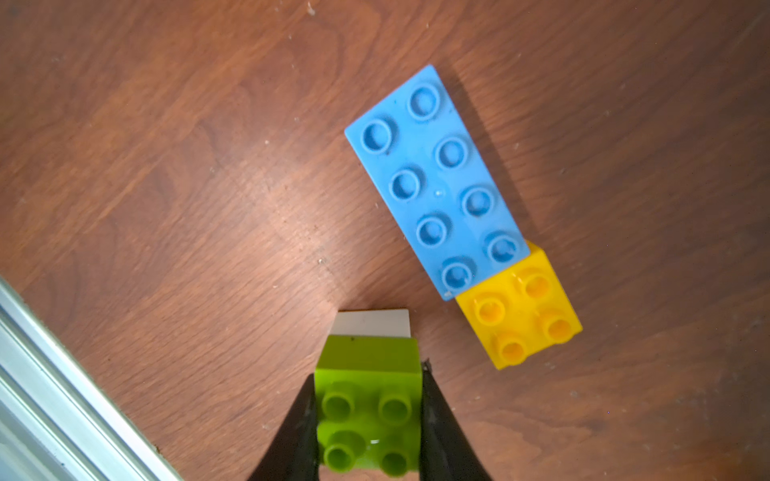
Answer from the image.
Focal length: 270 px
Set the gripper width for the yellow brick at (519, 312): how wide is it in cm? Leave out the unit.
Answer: 3.1
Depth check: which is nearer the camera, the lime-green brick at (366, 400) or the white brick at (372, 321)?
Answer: lime-green brick
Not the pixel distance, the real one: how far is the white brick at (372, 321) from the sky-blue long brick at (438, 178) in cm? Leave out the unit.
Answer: 5.6
